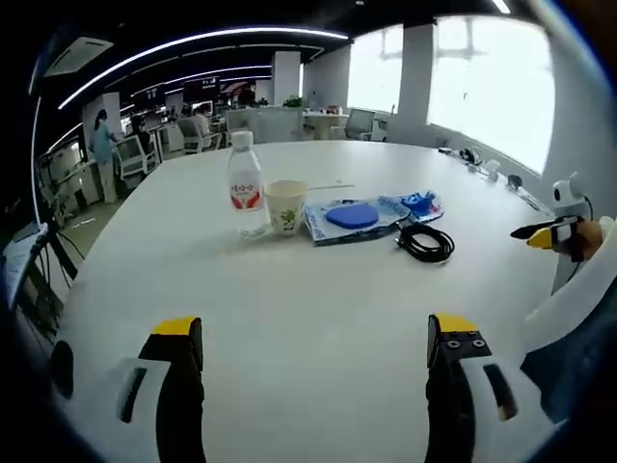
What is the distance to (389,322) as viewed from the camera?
21.8 cm

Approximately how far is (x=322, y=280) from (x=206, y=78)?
11.851 ft

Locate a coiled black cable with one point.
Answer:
(426, 241)

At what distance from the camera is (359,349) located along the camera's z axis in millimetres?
191

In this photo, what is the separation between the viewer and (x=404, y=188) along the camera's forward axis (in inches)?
22.00

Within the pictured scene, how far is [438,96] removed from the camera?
1900 millimetres

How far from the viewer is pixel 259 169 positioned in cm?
28.2

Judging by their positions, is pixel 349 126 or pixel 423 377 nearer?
pixel 423 377

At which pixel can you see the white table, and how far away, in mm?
(318, 289), 260 mm

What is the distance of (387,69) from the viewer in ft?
8.44

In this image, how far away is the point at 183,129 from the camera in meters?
2.13

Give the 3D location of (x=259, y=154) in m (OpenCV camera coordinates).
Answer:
(-0.228, -0.308, 0.783)

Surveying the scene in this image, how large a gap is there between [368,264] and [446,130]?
2651 millimetres

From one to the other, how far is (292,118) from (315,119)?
2.19 m

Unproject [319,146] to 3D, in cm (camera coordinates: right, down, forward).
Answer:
(2.4, -40.3, 93.0)

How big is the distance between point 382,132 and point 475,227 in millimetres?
2965

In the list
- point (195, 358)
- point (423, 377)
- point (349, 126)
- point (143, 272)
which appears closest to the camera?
point (195, 358)

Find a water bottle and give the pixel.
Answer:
(245,185)

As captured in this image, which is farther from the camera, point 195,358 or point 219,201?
point 219,201

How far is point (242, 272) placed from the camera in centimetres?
27.7
